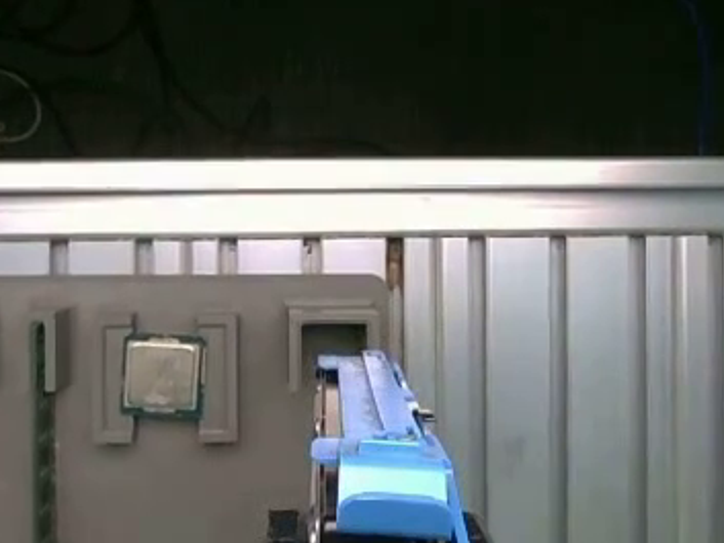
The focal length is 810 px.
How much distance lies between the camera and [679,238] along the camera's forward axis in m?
0.40

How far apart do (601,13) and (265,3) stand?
20.26 inches

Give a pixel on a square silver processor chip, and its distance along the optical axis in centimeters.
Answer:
(167, 378), 36.3 centimeters

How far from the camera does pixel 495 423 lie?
39.6 cm

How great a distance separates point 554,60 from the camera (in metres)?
1.24

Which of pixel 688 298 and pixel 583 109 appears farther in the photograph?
pixel 583 109

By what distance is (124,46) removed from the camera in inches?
46.20

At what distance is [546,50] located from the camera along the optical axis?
4.045 feet

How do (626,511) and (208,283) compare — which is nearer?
(208,283)

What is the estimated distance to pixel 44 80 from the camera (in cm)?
116.7

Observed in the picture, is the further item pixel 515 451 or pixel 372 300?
pixel 515 451

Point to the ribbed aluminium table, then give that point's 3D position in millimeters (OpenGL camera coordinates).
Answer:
[706,408], at (168, -67, -404)

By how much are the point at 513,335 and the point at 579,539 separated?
10.5 centimetres

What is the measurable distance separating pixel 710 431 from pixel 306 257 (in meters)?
0.21

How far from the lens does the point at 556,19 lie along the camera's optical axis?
4.038ft

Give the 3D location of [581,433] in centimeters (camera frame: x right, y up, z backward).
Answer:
(10.6, -7.8, -40.0)

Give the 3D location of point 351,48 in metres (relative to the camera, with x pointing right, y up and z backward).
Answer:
(-0.016, 0.336, -1.204)

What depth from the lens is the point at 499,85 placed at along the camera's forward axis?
1.23 meters

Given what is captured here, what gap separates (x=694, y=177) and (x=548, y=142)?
2.849ft
